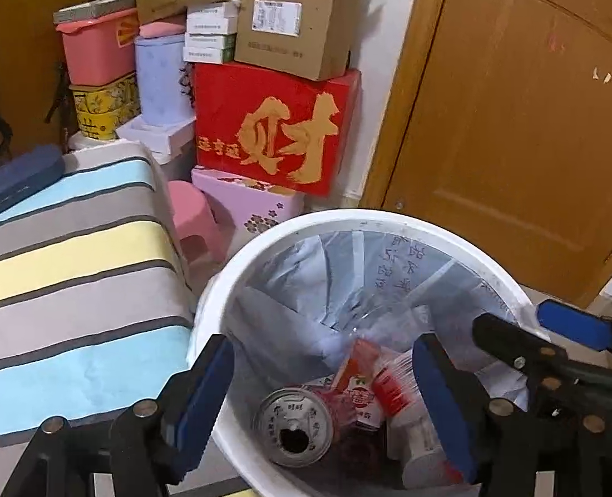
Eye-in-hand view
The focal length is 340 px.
please estimate depth for the can seen at column 294, row 425
Measure in centimeters. Use a full sentence.
=> The z-distance from the camera to the can seen at column 294, row 425 is 17.2 cm.
Camera distance of the striped cover seen at column 35, row 283 (centimeters)? Use a full sentence.
=> The depth of the striped cover seen at column 35, row 283 is 18.7 cm.
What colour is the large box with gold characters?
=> The box is red.
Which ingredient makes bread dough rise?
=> Yeast
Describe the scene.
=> A gripper is positioned over an open round bin with some rubbish inside, in an indoor room. A striped fabric surface is on the left, with boxes and containers stacked behind it. A wooden door is on the right.
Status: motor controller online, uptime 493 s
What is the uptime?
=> 493 s
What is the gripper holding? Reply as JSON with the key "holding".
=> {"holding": null}
Depth estimate for point column 533, row 101, please. Measure in centimeters. Use a full sentence.
=> The camera is separated from point column 533, row 101 by 62.4 cm.
